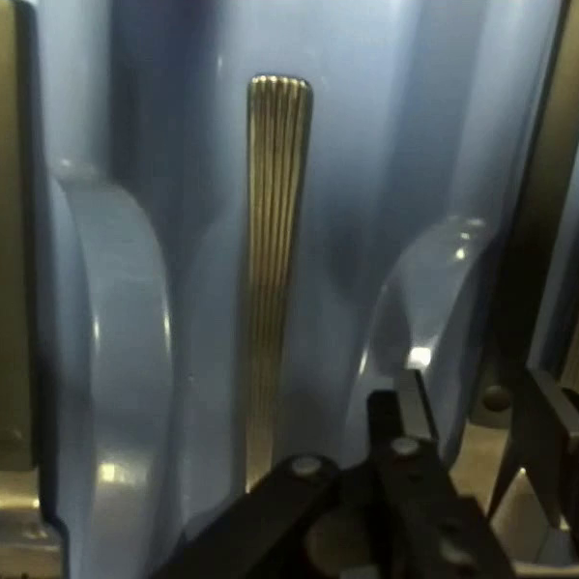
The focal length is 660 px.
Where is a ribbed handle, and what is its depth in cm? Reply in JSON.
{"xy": [277, 186], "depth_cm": 15.3}
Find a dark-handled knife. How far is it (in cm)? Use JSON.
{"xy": [553, 166], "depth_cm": 15.0}
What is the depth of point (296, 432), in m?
0.182
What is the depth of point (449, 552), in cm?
9.1
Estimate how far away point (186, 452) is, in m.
0.183
